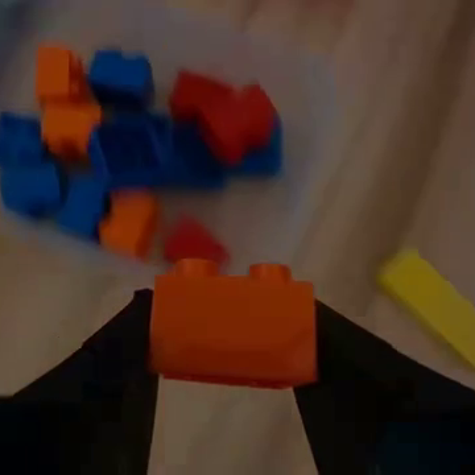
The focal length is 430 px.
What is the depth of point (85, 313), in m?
0.25
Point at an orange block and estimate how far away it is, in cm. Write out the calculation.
Location: (232, 323)
Edges: (150, 318), (316, 329)
Apparent size = √((316 - 150)² + (329 - 318)²) = 166 px
Physical size ≈ 3.1 cm
Distance = focal length × physical size / apparent size = 430 × 3.1 / 166 = 8.0 cm
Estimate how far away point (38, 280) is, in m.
0.26
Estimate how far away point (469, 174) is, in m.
0.26
